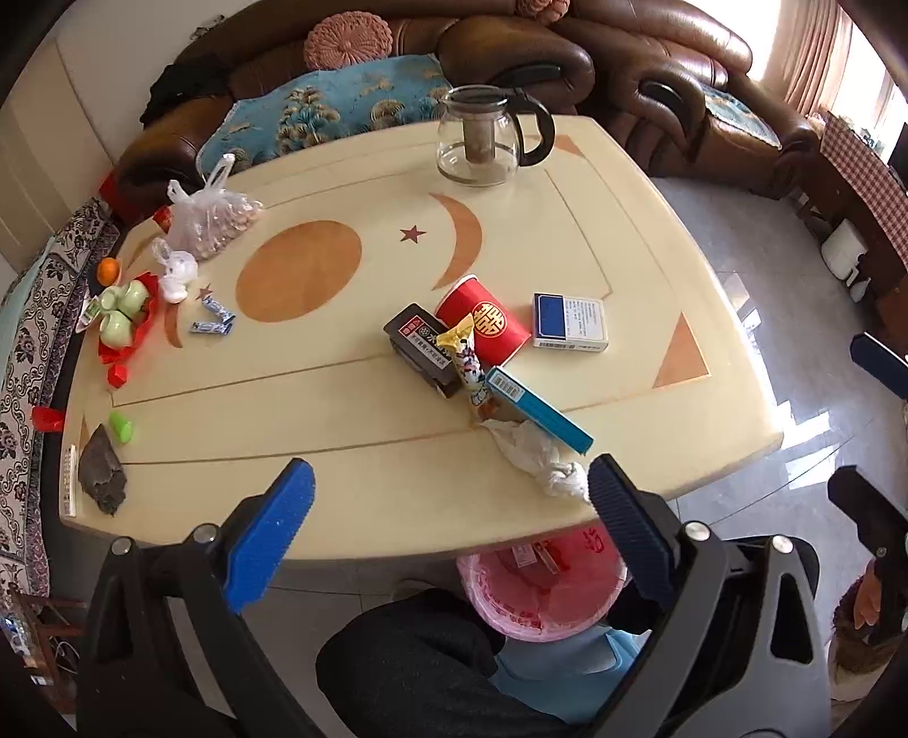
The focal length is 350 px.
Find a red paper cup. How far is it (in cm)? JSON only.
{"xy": [499, 334], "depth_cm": 33.1}
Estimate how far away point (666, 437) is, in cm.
33.4
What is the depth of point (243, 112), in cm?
90.5
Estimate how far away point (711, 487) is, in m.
0.708
